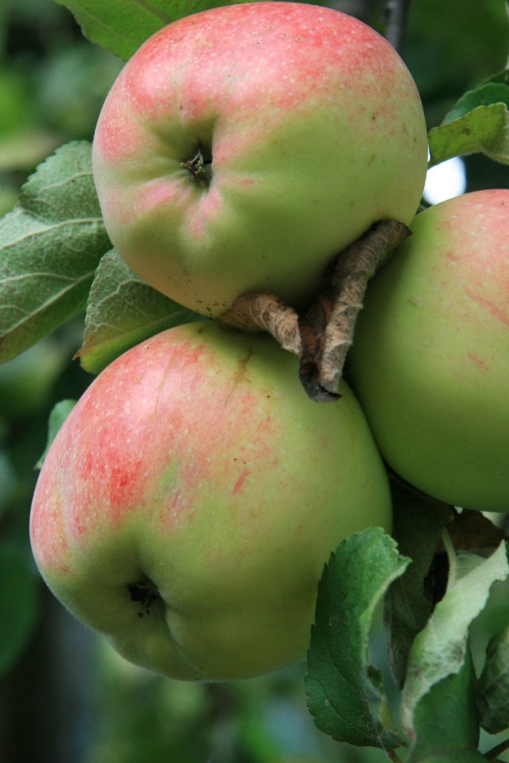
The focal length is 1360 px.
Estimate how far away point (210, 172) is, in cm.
28.4
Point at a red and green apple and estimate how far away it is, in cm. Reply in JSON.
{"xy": [202, 502], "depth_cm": 27.9}
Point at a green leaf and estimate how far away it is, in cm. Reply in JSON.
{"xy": [348, 643], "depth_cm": 28.0}
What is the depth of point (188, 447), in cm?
28.2
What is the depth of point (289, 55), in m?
0.28
